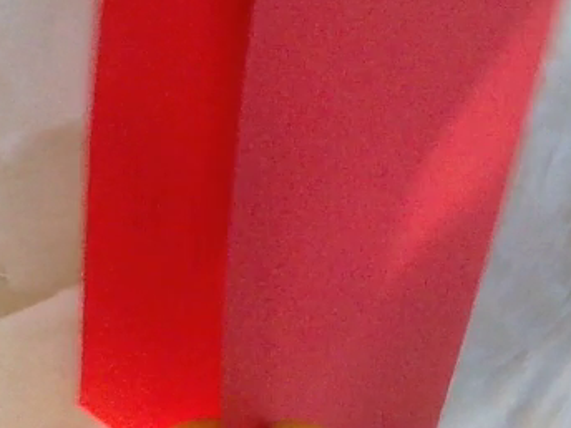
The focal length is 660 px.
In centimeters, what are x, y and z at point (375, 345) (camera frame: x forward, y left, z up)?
(12.9, -1.7, -2.6)

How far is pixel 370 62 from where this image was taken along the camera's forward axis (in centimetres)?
10.0

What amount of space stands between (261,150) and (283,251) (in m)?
0.018

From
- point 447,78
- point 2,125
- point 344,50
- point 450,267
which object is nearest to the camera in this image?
point 2,125

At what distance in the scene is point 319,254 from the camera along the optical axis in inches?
4.18

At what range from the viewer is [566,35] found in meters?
0.148

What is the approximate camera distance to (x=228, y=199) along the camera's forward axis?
0.088 metres

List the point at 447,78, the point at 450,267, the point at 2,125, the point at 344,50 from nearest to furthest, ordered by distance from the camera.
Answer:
the point at 2,125, the point at 344,50, the point at 447,78, the point at 450,267

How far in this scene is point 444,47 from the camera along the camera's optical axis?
112 millimetres

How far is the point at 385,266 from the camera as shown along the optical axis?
122 millimetres

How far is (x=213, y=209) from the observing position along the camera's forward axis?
0.087 m

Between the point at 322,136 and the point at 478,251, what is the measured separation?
0.066 m

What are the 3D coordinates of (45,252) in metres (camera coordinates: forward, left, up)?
(0.083, 0.031, -0.005)

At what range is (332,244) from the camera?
4.25 inches

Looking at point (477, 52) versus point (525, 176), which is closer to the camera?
point (477, 52)

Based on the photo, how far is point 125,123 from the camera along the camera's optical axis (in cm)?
8.0

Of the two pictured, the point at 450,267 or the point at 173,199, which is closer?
the point at 173,199

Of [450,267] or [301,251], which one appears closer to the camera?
[301,251]

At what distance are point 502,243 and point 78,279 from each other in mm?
110

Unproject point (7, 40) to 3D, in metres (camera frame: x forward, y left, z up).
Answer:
(0.071, 0.031, 0.019)
